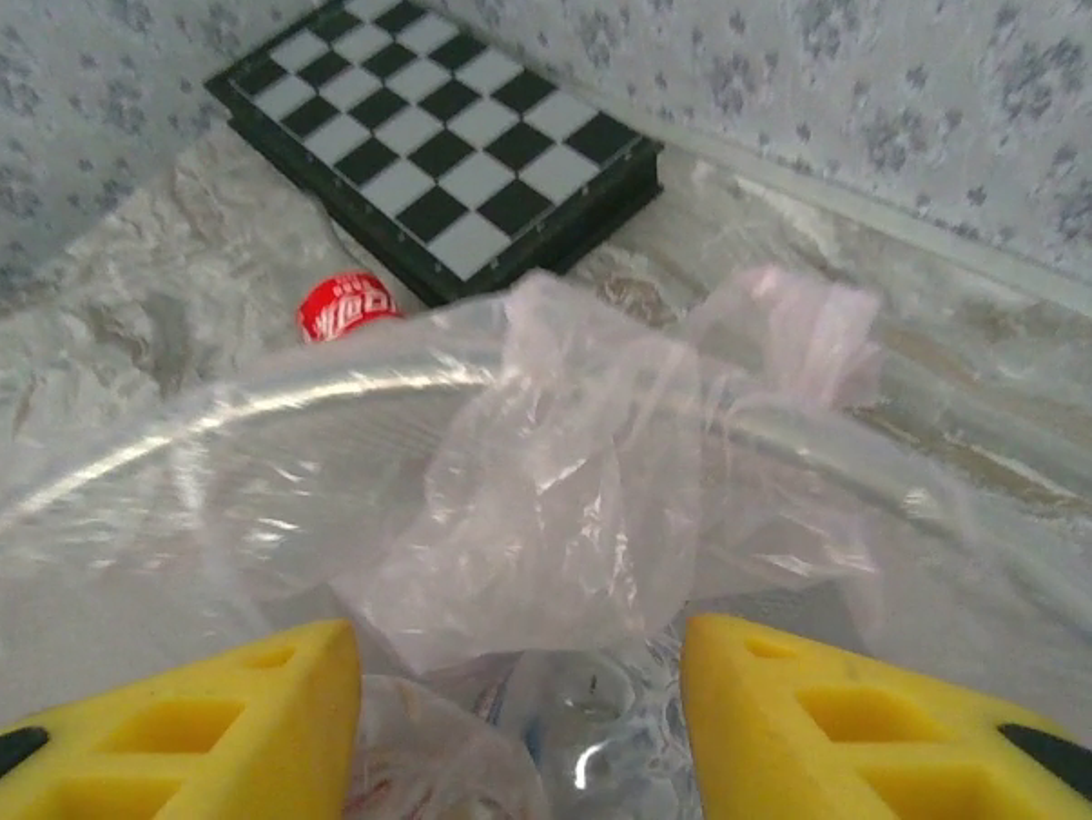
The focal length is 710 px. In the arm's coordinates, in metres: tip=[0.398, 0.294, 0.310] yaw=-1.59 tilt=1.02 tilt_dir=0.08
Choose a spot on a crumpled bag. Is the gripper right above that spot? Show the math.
Crumpled bag: pixel (603, 476)
Spot straight below the gripper: (620, 787)
Gap right in the picture ≈ 0.013 m (as if seen from straight overhead; perspective puts the point's pixel left of the landing spot)
Gap up in the picture ≈ 0.023 m
Picture right, in the arm's axes = (cos(yaw), sin(yaw)) = (cos(-1.59), sin(-1.59)) = (-0.019, -1.000)
Picture up, in the arm's axes = (-sin(yaw), cos(yaw)) = (1.000, -0.019)
Move = gap right · picture right + gap up · picture up = 0.013 · (-0.019, -1.000) + 0.023 · (1.000, -0.019) = (0.023, -0.013) m
New position = tip + move = (0.398, 0.294) + (0.023, -0.013) = (0.421, 0.281) m
Distance to move = √(0.023² + (-0.013)²) = 0.026 m
Lined up (within 0.02 m)? 0.026 ≥ 0.02, so no
